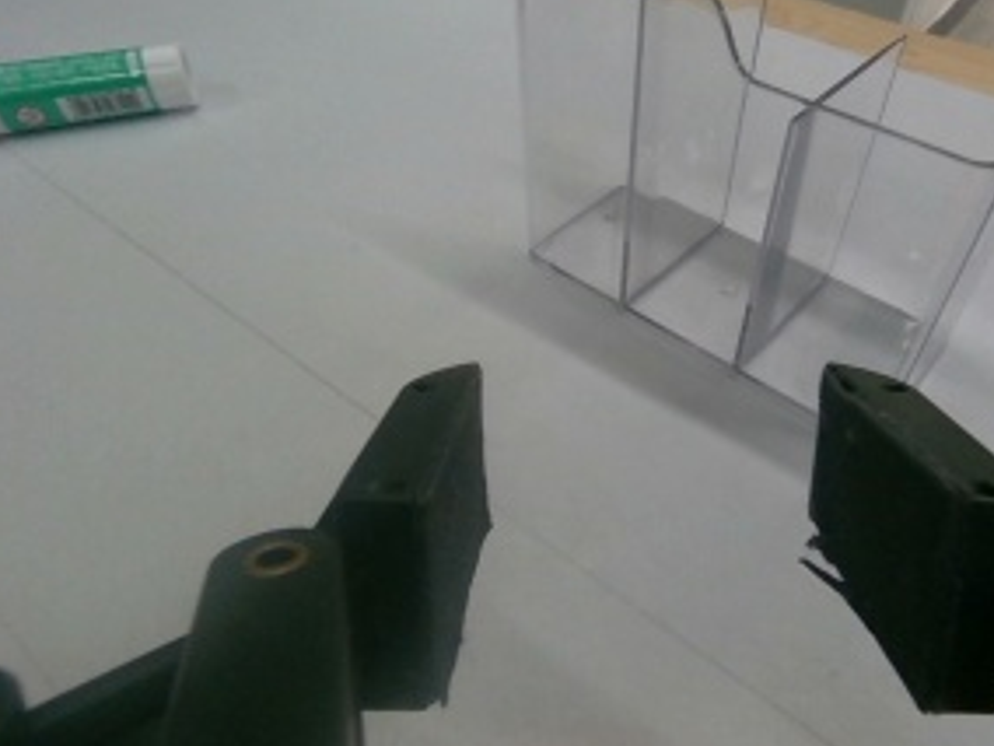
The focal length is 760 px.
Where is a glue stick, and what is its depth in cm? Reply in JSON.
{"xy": [19, 96], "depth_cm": 29.2}
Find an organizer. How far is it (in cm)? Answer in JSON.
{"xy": [782, 134], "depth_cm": 16.6}
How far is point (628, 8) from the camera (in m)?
0.17
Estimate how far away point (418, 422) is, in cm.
8.7
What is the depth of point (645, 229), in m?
0.21
